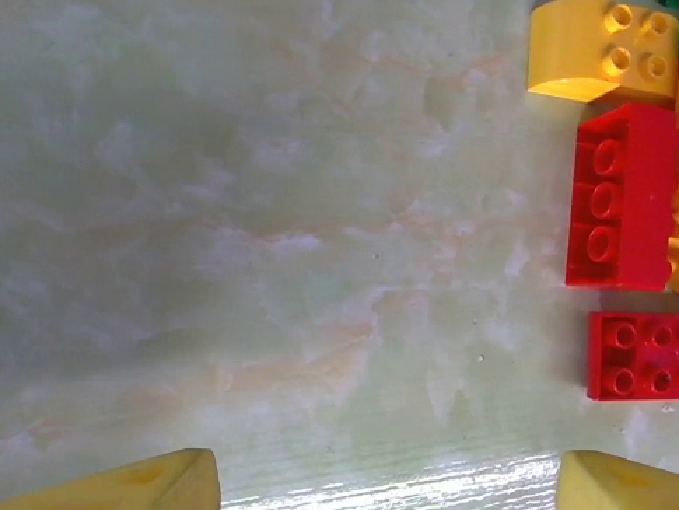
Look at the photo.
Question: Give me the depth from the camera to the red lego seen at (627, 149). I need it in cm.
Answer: 18.8 cm

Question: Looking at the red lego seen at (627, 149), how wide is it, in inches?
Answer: 1.4 in

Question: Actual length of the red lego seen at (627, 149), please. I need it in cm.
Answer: 6.4 cm

